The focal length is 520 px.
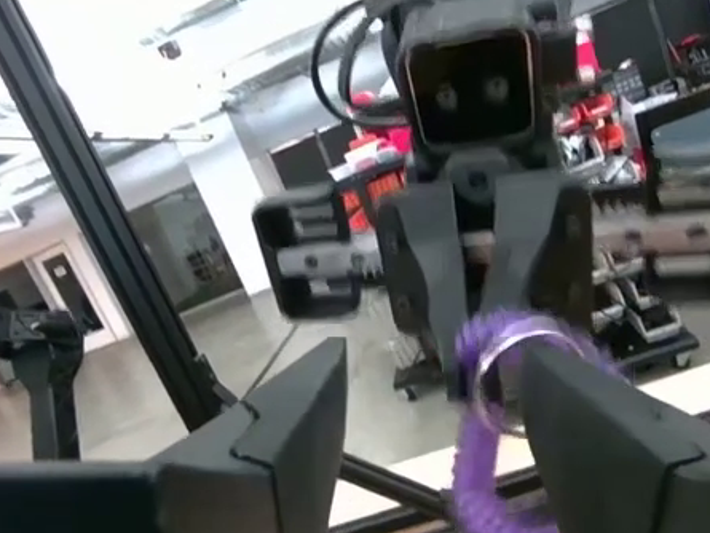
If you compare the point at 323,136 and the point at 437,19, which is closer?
the point at 437,19

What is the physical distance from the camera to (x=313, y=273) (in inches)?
8.65

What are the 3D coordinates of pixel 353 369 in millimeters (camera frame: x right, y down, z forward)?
(-7, 686, 3446)

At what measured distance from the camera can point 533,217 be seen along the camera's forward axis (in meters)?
0.169

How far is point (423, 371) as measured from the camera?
2799 millimetres

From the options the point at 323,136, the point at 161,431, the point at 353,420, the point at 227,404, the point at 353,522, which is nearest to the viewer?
the point at 227,404

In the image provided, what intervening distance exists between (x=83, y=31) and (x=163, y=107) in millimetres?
1030

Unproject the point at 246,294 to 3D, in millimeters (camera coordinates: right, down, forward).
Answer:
(-1111, 288, 5379)

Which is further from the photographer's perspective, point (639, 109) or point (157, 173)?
point (157, 173)

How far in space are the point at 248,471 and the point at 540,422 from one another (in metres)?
0.058

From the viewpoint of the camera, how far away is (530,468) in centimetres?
57.5

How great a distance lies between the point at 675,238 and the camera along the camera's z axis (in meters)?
0.175

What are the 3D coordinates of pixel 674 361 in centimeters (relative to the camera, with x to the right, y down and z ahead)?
(129.8, 38.6, 202.2)

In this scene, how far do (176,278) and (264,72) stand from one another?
7.153 ft

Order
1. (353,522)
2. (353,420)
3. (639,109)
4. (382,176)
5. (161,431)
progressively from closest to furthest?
(353,522) < (639,109) < (382,176) < (353,420) < (161,431)

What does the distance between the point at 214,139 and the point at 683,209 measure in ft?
17.598

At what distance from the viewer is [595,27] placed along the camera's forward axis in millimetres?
4209

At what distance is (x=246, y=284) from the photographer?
208.54 inches

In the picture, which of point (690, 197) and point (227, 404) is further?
point (227, 404)

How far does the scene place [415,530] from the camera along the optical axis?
0.575 m

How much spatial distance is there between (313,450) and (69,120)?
53.3cm

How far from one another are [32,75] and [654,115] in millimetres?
1958

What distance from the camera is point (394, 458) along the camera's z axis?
228.4cm
